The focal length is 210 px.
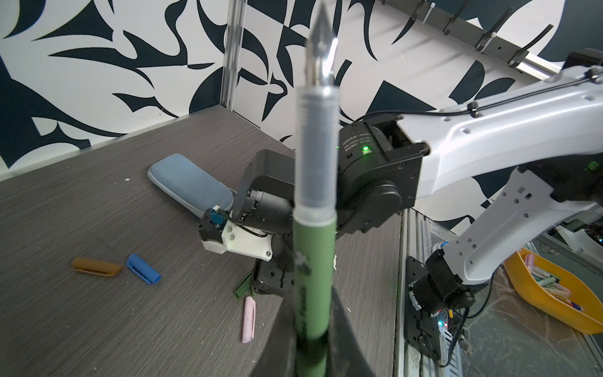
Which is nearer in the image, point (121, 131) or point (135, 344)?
point (135, 344)

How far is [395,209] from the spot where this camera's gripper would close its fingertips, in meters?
0.114

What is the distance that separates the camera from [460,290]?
1.256 ft

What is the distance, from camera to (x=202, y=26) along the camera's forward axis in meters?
0.579

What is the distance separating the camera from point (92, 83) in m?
0.422

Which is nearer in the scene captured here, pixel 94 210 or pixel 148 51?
pixel 94 210

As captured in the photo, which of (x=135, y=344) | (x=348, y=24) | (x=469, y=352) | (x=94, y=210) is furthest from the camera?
(x=348, y=24)

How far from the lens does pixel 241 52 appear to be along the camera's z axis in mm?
700

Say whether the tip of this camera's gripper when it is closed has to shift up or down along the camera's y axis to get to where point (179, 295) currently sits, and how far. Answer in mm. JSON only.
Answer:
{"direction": "down", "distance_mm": 115}

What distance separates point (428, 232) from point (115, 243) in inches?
29.83

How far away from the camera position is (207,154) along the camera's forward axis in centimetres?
55.2

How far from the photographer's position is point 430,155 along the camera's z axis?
0.539 ft

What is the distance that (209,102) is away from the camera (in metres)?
0.735

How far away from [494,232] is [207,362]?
444mm

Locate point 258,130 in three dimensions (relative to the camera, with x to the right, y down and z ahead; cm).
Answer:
(-17.3, -15.9, 71.9)

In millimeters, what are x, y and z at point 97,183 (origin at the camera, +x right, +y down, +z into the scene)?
(-400, 6, 396)

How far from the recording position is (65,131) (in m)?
0.419

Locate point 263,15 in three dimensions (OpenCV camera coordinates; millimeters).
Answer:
(-134, -457, 620)

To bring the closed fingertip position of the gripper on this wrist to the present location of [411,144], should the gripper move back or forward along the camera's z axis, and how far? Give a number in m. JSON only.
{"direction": "forward", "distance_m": 0.075}

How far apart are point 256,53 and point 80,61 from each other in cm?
42.5

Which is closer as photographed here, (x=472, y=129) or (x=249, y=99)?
(x=472, y=129)

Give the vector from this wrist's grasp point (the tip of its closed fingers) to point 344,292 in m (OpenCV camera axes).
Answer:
(0.074, 0.161, 0.329)

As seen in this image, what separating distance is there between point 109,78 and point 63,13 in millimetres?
112

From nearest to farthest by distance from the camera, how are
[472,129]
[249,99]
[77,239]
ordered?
[472,129], [77,239], [249,99]

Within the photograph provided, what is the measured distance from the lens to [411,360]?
379 millimetres

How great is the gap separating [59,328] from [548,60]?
0.925 metres

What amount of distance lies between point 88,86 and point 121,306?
1.327 ft
